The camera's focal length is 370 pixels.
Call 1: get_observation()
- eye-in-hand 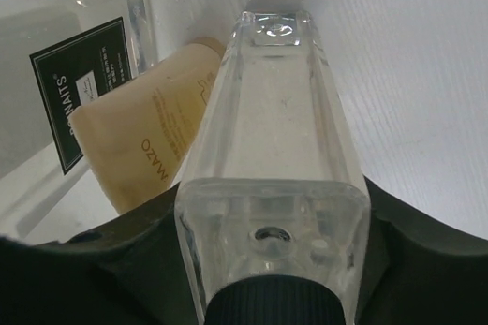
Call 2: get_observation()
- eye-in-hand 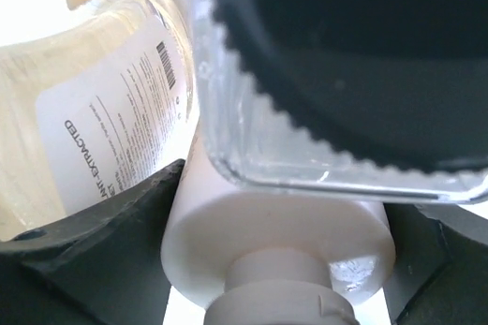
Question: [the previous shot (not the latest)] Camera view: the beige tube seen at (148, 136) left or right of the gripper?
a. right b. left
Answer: b

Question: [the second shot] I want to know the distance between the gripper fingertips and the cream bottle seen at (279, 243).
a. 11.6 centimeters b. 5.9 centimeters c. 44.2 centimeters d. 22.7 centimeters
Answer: b

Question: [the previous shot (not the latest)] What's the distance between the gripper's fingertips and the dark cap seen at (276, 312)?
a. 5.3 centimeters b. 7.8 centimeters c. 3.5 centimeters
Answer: b

